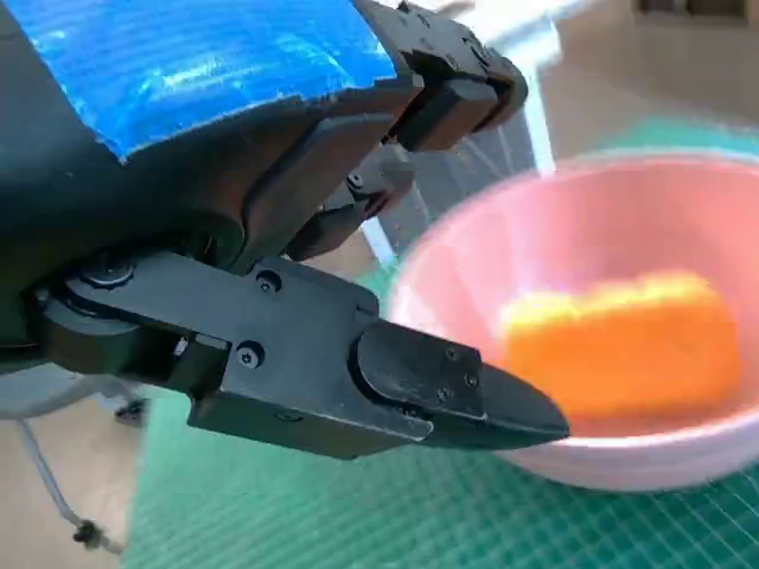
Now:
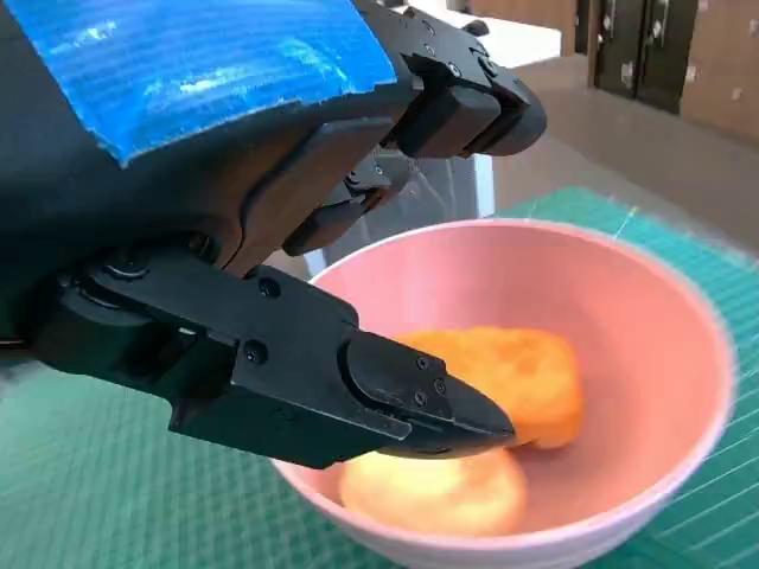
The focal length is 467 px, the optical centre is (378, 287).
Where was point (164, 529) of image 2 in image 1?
[323, 484]
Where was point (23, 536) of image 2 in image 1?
[205, 500]
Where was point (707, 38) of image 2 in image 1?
out of view
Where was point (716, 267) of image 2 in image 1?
out of view
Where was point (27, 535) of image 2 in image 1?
[208, 499]
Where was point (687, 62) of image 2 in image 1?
out of view
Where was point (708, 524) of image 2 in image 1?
out of view
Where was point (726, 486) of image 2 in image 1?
out of view
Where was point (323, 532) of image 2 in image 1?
[469, 471]
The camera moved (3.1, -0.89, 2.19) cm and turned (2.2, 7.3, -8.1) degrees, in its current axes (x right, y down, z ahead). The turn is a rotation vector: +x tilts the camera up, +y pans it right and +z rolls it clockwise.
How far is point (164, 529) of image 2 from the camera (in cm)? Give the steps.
Match in image 1: (323, 484)
Lens distortion: small
Corrected for the turn = (323, 484) rotated by (-2.2, -7.3, 8.1) degrees = (230, 497)
Disparity in x = 230 − 164 = 66 px
Pixels from centre = 230 − 378 = -148 px
Depth = (focal length × move right − pixels from centre × move ahead) ÷ disparity = (467 × 3.1 − (-148) × 2.19) ÷ 66 = (1447.7 − (-324.12)) ÷ 66 = 1771.82 ÷ 66 = 26.8 cm
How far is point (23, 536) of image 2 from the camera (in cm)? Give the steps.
Match in image 1: (205, 500)
Lens distortion: small
Corrected for the turn = (205, 500) rotated by (-2.2, -7.3, 8.1) degrees = (97, 503)
Disparity in x = 97 − 23 = 74 px
Pixels from centre = 97 − 378 = -281 px
Depth = (focal length × move right − pixels from centre × move ahead) ÷ disparity = (467 × 3.1 − (-281) × 2.19) ÷ 74 = (1447.7 − (-615.39)) ÷ 74 = 2063.09 ÷ 74 = 27.9 cm
